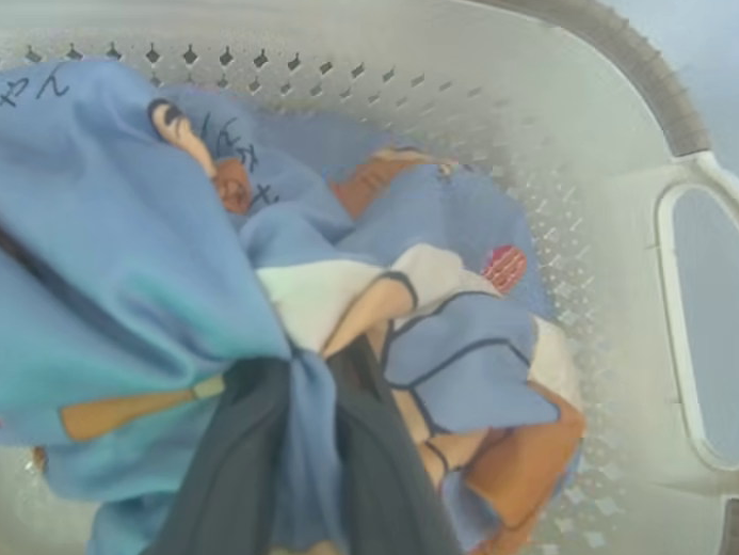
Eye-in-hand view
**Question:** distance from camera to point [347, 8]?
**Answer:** 155 millimetres.

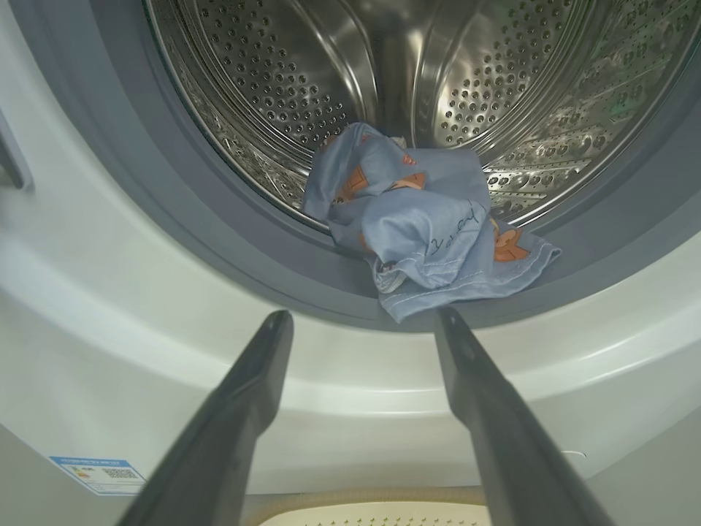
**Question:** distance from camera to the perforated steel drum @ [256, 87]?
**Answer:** 457 millimetres.

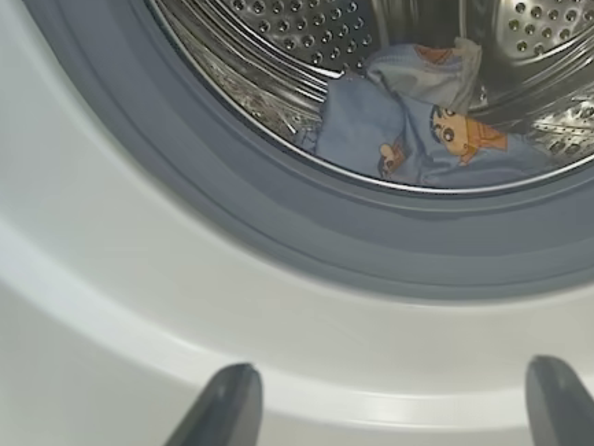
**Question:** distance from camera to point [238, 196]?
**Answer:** 290 millimetres.

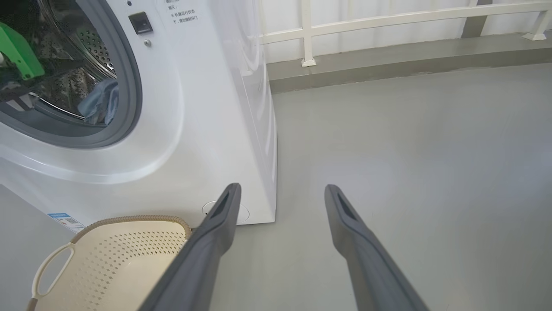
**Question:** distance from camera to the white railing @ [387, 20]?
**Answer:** 892 millimetres.

